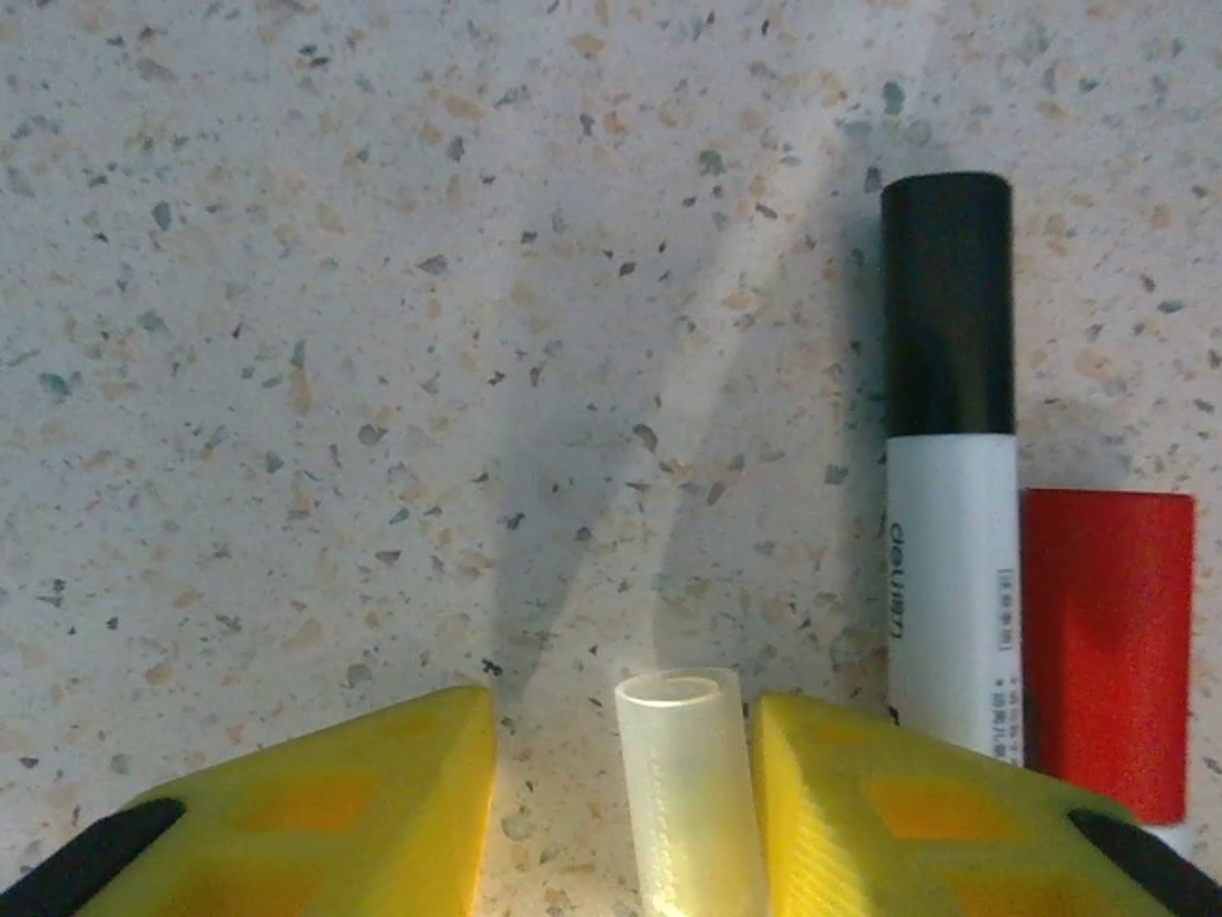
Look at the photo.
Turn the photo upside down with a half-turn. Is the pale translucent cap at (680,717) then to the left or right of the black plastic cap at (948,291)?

Right

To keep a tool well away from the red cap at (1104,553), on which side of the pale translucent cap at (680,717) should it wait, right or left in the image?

Left

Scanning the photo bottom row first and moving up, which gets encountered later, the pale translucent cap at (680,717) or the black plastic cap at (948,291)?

The black plastic cap

